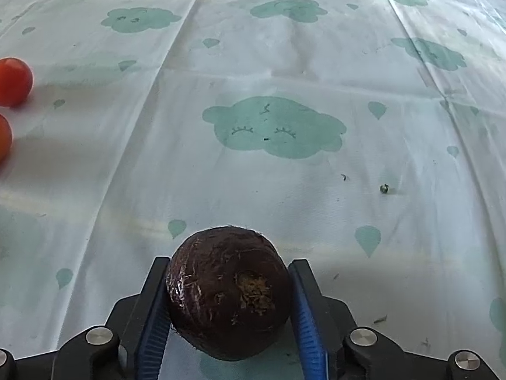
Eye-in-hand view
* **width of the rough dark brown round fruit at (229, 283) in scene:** 3.7 cm
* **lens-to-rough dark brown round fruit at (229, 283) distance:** 9.7 cm
